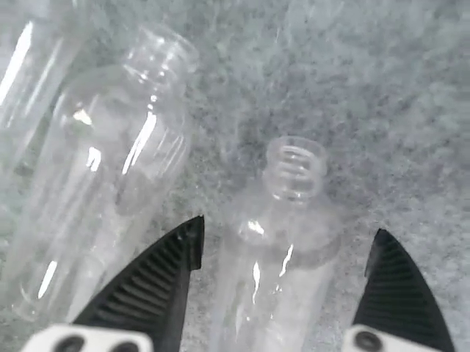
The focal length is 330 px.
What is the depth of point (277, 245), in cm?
15.0
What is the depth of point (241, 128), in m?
0.127
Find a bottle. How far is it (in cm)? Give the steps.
Position in the image: (280, 249)
Endpoints: (223, 240), (336, 254)
Size in the image = sqrt((336 - 223)^2 + (254 - 240)^2) = 114 px
Physical size: about 5.2 cm
Depth = focal length * physical size / size in the image = 330 * 5.2 / 114 = 15.1 cm
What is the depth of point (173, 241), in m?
0.113
